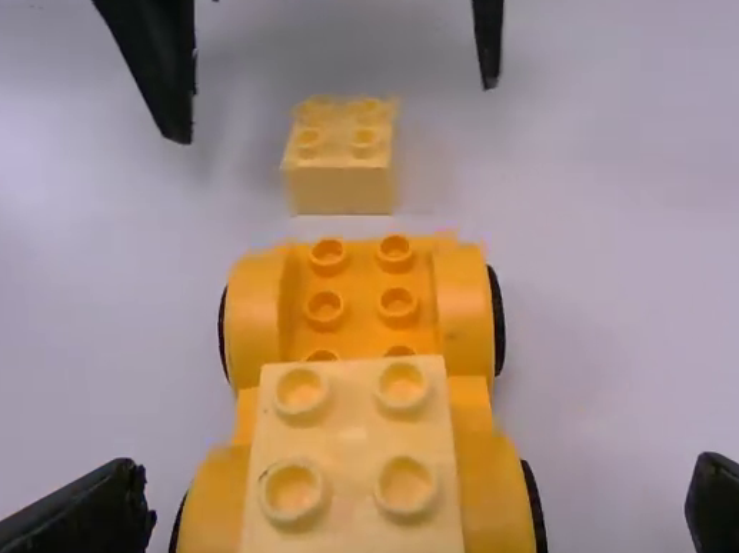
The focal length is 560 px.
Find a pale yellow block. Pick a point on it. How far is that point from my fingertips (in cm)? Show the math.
Where the fingertips would meet: pixel (417, 489), depth ≈ 9.5 cm
Pale yellow block: pixel (352, 537), depth ≈ 7.8 cm
Forward = object depth - fingertip depth = 7.8 - 9.5 = -1.7 cm
Right of the fingertips ≈ -0.9 cm
Down from the fingertips ≈ 0.1 cm
Distance = √(forward² + right² + down²) = √((-1.7)² + (-0.9)² + 0.1²) = 1.9 cm
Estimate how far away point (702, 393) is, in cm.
13.6
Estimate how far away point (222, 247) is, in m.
0.17
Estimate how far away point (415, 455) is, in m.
0.09
